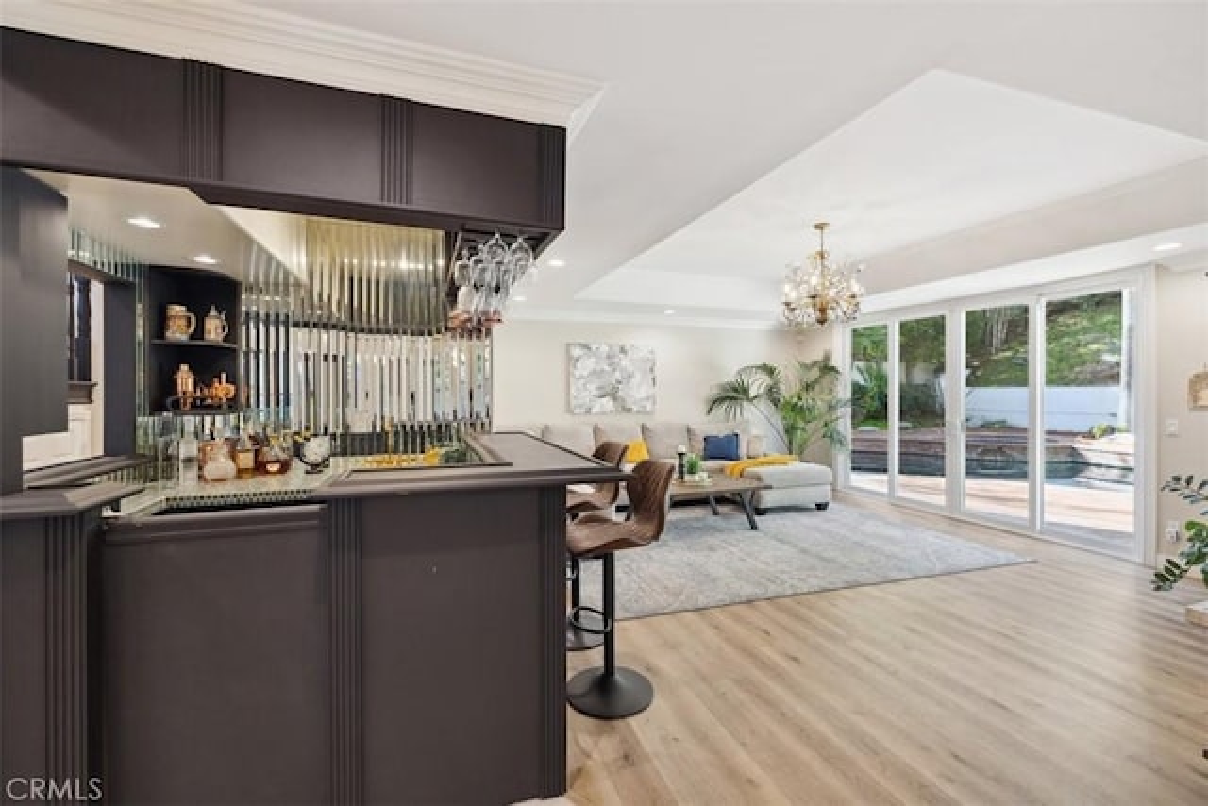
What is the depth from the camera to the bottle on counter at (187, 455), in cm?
239.3
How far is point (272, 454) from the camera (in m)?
2.39
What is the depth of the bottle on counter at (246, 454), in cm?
235.0
